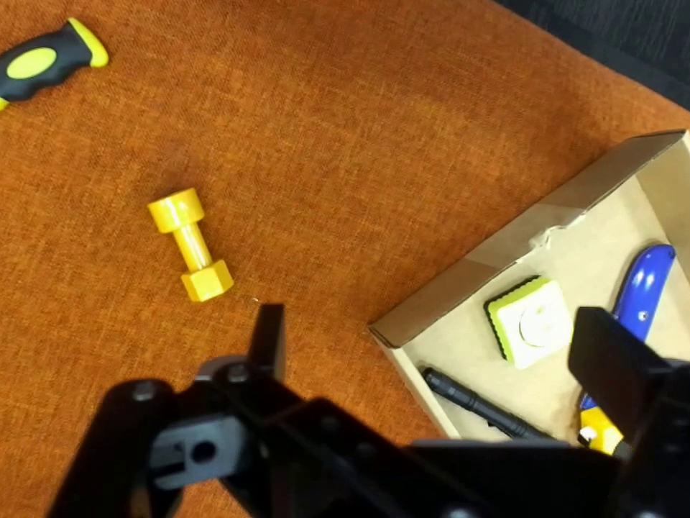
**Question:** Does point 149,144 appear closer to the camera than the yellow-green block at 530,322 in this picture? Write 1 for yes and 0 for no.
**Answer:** 1

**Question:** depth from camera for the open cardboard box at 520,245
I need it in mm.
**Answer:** around 350 millimeters

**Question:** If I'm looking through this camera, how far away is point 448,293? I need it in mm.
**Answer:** around 348 millimeters

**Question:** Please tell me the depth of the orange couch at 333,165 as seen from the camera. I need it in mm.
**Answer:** around 357 millimeters

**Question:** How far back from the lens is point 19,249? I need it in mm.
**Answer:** around 323 millimeters

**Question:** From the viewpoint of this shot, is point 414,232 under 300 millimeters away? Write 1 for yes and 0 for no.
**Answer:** 0

